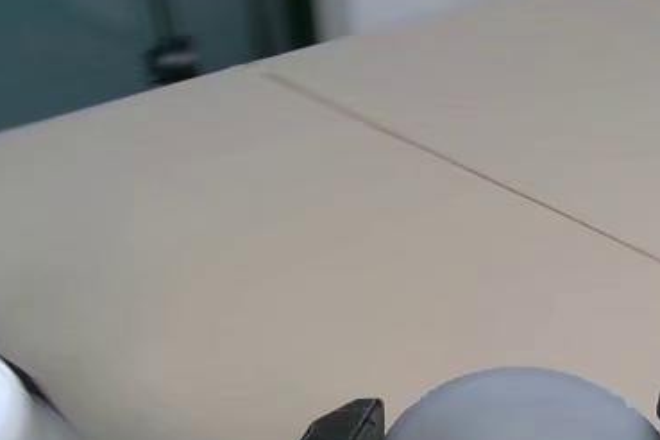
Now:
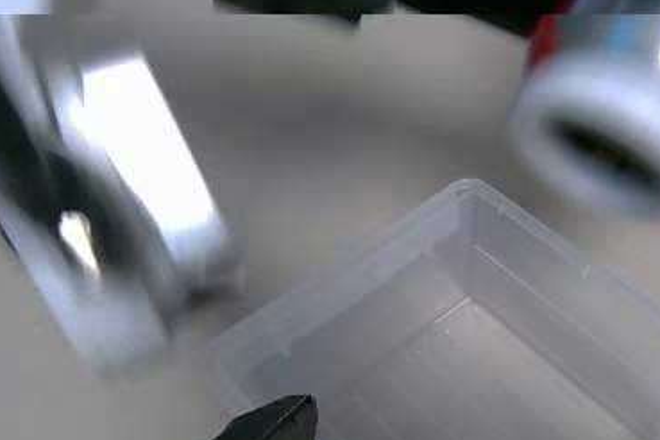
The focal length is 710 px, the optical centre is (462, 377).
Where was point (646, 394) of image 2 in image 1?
out of view
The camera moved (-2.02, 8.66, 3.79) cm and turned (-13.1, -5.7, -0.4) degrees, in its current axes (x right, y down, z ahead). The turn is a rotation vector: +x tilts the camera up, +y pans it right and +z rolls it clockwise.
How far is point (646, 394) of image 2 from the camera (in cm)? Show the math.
In image 1: out of view, so can't triangulate
Depth ~ 21.7 cm
